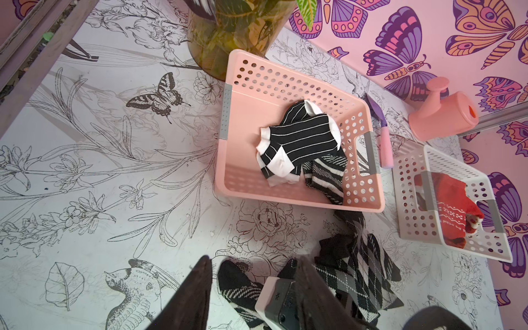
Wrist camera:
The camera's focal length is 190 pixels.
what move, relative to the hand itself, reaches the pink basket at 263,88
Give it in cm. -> 1.5 cm to the right, 4.6 cm up, 30.8 cm forward.
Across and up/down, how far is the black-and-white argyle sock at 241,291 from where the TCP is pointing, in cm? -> 1.8 cm to the left, 16.0 cm down.
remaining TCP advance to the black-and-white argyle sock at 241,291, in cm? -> 8.0 cm.
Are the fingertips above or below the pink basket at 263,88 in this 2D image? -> Below.
